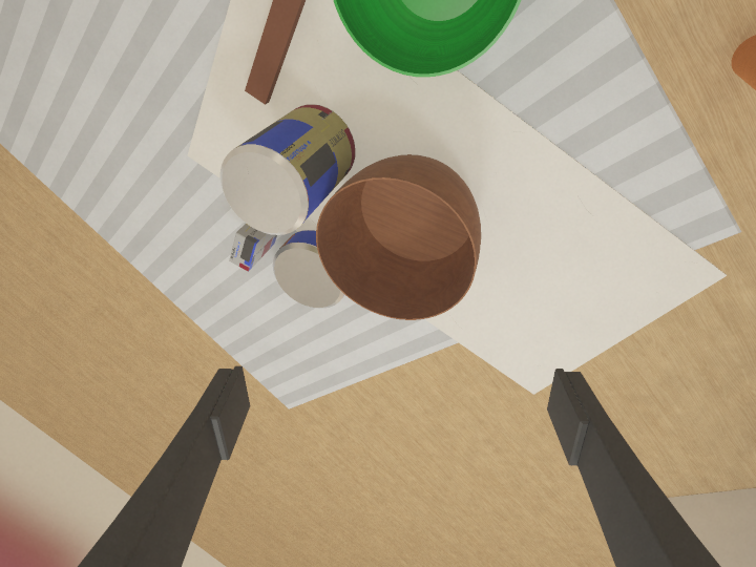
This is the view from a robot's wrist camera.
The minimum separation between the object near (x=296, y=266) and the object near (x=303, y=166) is 2.2 in.
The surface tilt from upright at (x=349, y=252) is 8 degrees.
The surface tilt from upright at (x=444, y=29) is 48 degrees.
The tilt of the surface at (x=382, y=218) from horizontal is 0 degrees.
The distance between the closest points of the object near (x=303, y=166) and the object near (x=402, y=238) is 0.2 in.
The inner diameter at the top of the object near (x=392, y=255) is 5.2 in.
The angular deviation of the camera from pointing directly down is 41 degrees.
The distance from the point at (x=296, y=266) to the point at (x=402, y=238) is 4.6 in.
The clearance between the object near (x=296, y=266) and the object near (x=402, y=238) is 1.1 in.
